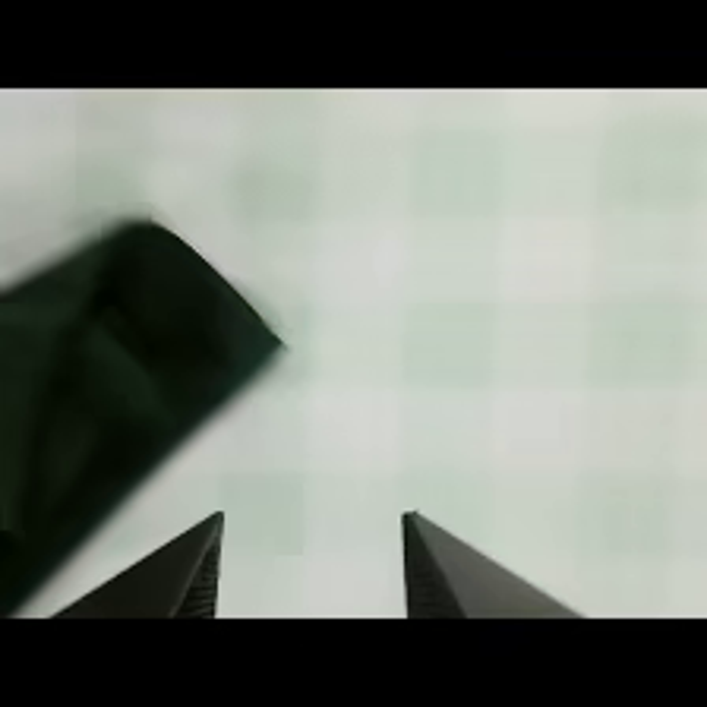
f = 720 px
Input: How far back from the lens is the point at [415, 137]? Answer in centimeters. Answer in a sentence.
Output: In this image, the depth of the point at [415, 137] is roughly 33.3 centimeters.
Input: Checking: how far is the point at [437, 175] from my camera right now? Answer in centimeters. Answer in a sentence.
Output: The range from the camera to the point at [437, 175] is 33.2 centimeters.
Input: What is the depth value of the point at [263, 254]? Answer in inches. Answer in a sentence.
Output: From the lens, the point at [263, 254] is about 13.5 inches away.
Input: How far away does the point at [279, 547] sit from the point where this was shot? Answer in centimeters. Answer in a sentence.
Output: The camera sees the point at [279, 547] at a depth of 34.3 centimeters.
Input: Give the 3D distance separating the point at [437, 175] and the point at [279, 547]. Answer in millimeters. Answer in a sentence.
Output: The 3D distance between the point at [437, 175] and the point at [279, 547] comes to 189 millimeters.
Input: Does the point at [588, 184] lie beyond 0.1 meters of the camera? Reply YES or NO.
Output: YES.
